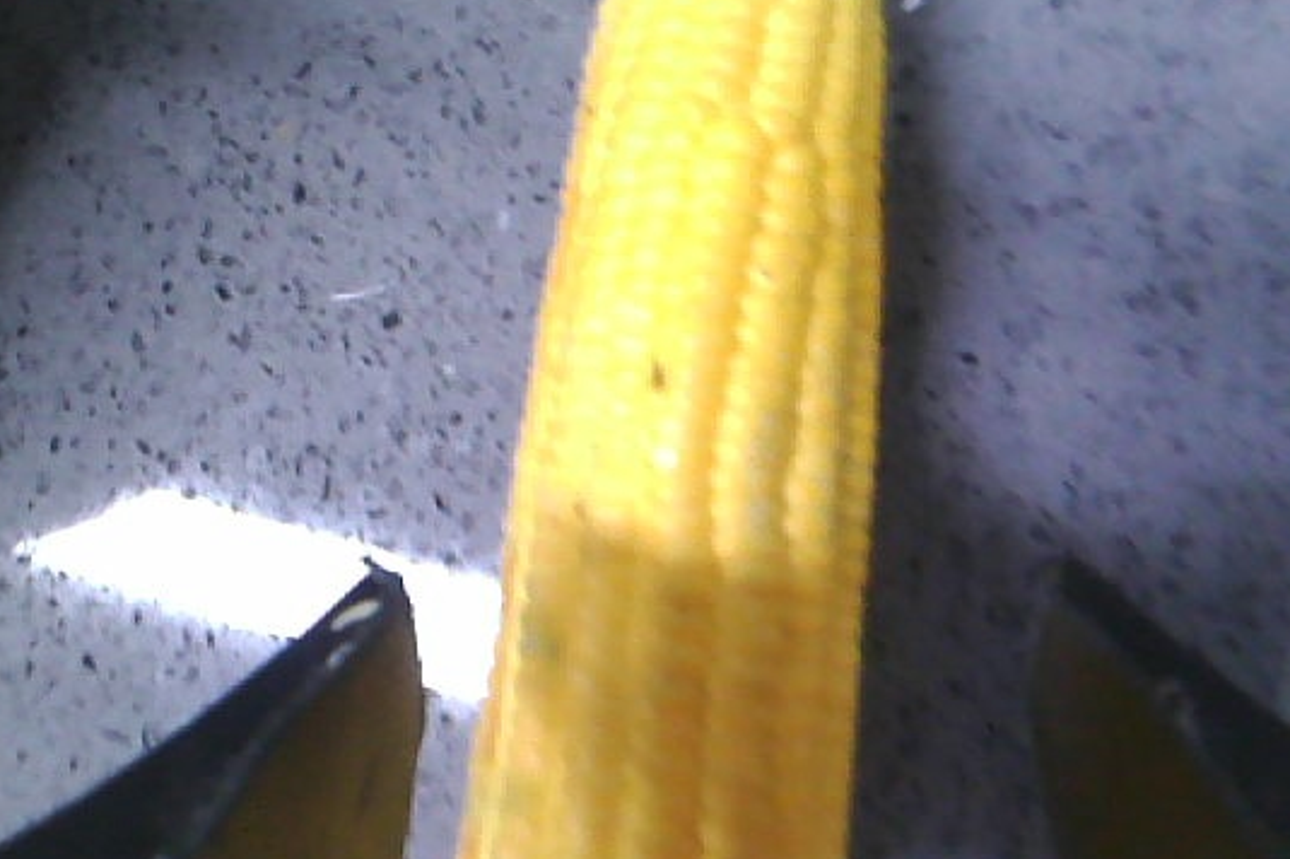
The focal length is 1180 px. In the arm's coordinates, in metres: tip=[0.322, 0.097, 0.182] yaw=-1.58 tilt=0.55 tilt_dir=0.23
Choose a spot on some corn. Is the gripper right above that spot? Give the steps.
Corn: pixel (700, 404)
Where the gripper would land: (751, 630)
Offset right in the image ≈ -0.004 m
Offset up in the image ≈ 0.026 m
Image right, in the arm's axes = (cos(yaw), sin(yaw)) = (cos(-1.58), sin(-1.58)) = (-0.009, -1.000)
Image up, in the arm's axes = (-sin(yaw), cos(yaw)) = (1.000, -0.009)
Move = offset right * image right + offset up * image up = -0.004 * (-0.009, -1.000) + 0.026 * (1.000, -0.009) = (0.026, 0.004) m
Goal = tip + move = (0.322, 0.097) + (0.026, 0.004) = (0.348, 0.101) m
Distance to move = sqrt(0.026^2 + 0.004^2) = 0.026 m
Lined up (within 0.02 m)? 0.026 >= 0.02, so no
